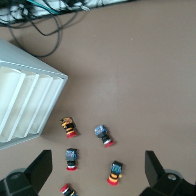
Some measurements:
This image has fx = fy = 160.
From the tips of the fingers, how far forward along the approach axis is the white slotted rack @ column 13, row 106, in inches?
Roughly 11.4 in ahead of the tips.

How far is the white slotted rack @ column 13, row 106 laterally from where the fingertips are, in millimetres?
My estimate is 263 mm left.

